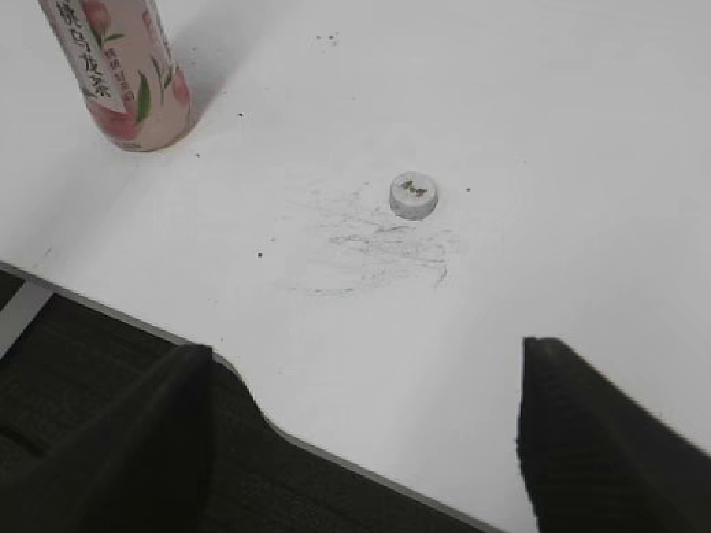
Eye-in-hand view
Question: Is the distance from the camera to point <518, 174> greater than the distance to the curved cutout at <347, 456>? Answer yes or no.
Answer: Yes.

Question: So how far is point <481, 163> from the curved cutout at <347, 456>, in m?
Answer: 0.21 m.

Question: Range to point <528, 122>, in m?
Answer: 0.46 m.

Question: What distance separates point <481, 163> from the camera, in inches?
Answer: 17 in.

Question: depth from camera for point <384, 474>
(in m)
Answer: 0.34 m.

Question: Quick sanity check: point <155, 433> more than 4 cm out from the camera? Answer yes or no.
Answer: Yes.

